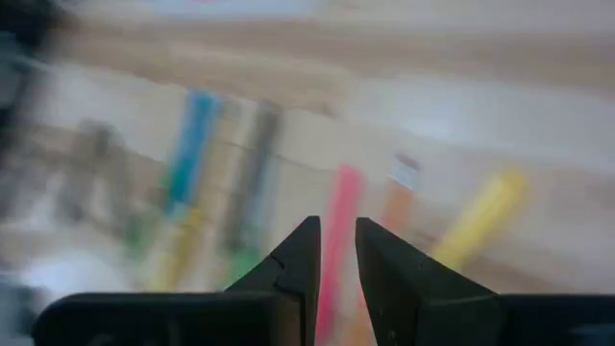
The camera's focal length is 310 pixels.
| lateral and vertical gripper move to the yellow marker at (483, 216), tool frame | Right 10 centimeters and down 4 centimeters. |
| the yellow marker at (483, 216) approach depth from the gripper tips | 8 centimeters. |
